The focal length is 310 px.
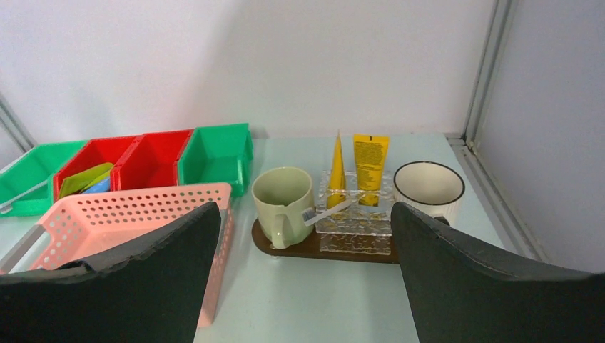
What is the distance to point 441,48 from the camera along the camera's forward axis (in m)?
0.649

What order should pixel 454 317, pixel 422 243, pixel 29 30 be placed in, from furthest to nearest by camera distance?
pixel 29 30
pixel 422 243
pixel 454 317

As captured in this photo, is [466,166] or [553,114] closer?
[553,114]

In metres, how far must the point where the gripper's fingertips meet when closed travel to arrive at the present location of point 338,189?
0.285

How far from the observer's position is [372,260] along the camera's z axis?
440mm

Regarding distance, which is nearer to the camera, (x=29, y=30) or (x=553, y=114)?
(x=553, y=114)

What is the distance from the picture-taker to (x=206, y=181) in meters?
0.653

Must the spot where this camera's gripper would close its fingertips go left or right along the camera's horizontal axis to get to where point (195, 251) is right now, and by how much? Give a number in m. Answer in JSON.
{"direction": "left", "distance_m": 0.041}

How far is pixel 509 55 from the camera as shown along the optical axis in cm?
58.3

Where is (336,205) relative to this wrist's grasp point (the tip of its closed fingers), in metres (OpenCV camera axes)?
(0.042, 0.026, 0.256)

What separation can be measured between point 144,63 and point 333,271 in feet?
2.102

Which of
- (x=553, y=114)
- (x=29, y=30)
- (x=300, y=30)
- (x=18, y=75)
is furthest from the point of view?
(x=18, y=75)

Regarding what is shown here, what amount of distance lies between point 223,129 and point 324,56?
0.911 feet

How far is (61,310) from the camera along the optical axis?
5.4 cm

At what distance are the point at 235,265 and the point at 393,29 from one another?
55.3cm

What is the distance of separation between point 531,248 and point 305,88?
53.7cm

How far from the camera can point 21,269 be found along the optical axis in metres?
0.499

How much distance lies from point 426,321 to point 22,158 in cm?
83.7

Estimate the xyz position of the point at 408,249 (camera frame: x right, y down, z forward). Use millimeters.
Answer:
(42, 31, 124)

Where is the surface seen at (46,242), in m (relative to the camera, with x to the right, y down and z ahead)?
(-0.462, 0.124, 0.542)

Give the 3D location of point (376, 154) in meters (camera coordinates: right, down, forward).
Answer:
(0.096, -0.024, 0.412)

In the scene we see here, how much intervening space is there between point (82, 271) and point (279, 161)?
2.021 ft

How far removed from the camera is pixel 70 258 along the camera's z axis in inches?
19.83

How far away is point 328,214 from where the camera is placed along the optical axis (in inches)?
14.86

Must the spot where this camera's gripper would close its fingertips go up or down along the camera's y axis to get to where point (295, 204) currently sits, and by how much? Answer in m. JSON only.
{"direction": "down", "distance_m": 0.025}

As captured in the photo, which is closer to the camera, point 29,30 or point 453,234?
point 453,234

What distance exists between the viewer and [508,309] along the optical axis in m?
0.064
